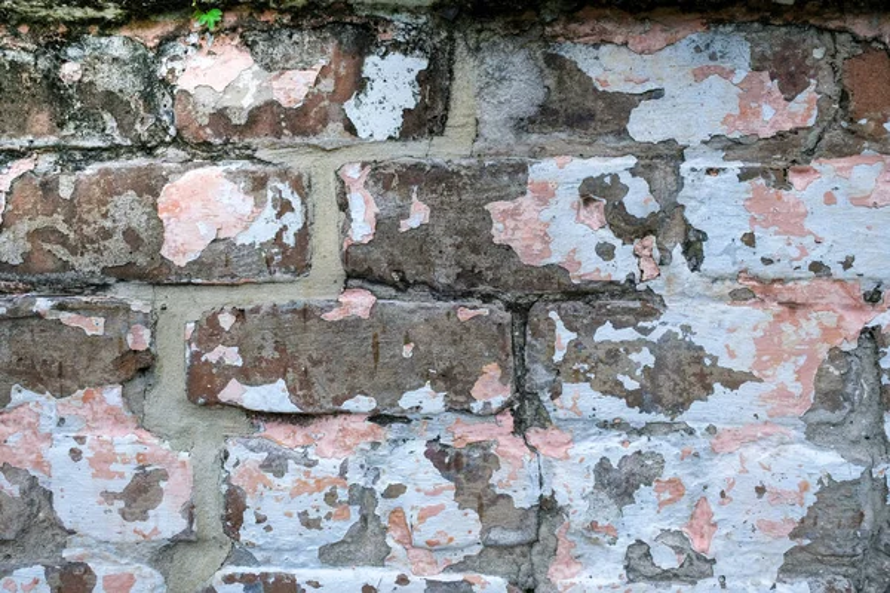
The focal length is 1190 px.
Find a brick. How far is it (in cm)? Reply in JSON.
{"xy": [651, 85], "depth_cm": 79.4}
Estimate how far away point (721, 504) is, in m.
0.803
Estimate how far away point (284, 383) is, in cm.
81.0
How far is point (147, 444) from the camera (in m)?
0.821
